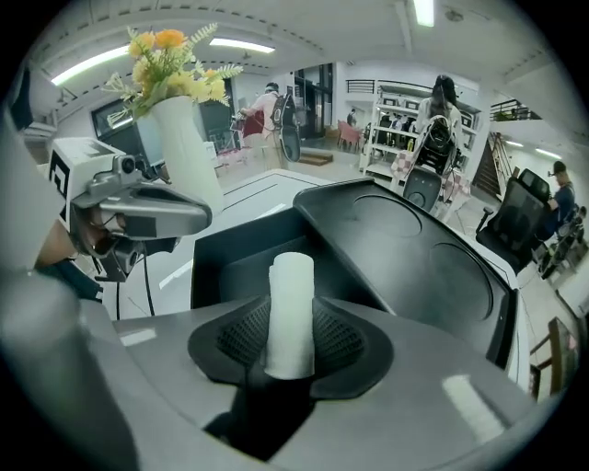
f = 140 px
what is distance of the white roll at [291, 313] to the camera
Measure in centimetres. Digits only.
8.2
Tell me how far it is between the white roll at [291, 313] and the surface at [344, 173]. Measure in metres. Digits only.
3.249
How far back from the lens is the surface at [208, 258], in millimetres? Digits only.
149
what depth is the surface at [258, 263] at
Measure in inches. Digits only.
7.0
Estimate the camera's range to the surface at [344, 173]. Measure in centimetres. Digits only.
283.4
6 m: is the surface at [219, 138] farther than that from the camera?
Nope
